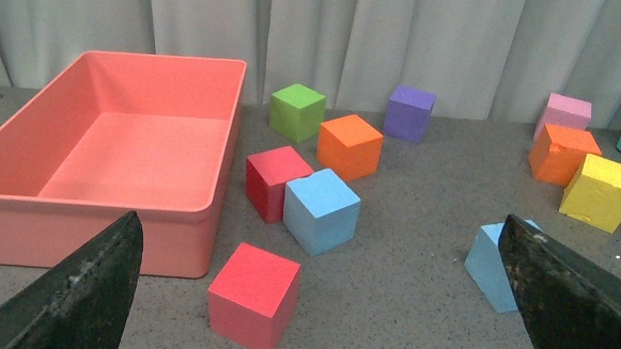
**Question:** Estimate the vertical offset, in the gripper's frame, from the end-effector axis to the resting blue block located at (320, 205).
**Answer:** Down by 7.7 inches.

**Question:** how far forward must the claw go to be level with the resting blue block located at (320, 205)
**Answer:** 10.5 inches.

